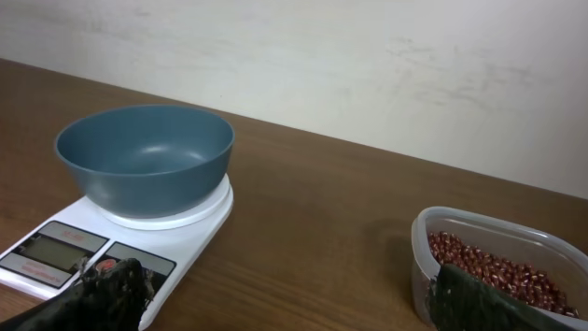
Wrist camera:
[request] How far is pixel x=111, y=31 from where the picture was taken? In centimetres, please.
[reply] About 66.7 cm.
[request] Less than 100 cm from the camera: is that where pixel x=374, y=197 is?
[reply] Yes.
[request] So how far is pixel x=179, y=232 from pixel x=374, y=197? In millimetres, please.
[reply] About 283 mm.
